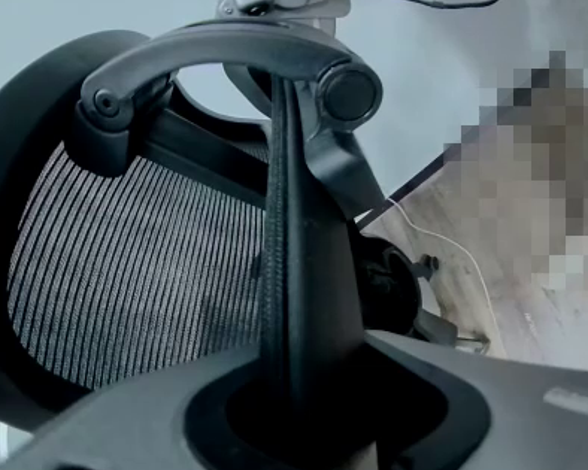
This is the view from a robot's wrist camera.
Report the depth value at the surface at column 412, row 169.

The estimated depth of the surface at column 412, row 169 from the camera is 96.0 cm.

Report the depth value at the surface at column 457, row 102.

The estimated depth of the surface at column 457, row 102 from the camera is 68.0 cm.

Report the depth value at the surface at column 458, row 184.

The estimated depth of the surface at column 458, row 184 from the camera is 84.1 cm.

